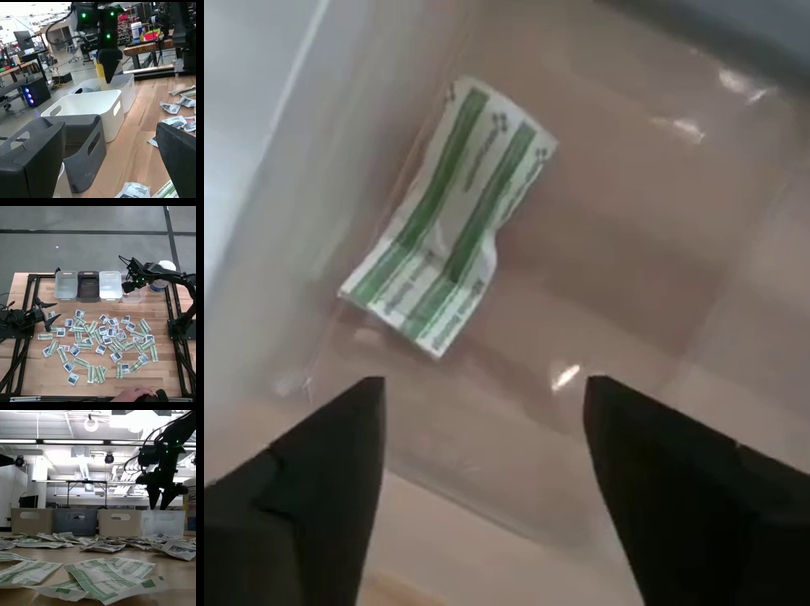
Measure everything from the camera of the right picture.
For alignment with the green-and-white striped paper packet near (448, 220), what lateral step should the arm take? I need it in meters. Roughly is fine. Return JSON. Positive means right.
Answer:
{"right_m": -0.01}
In the approach direction, what's the distance between the fingertips and the green-and-white striped paper packet near (448, 220)? I need it in meters. Roughly is fine. Return JSON.
Answer:
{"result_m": 0.09}
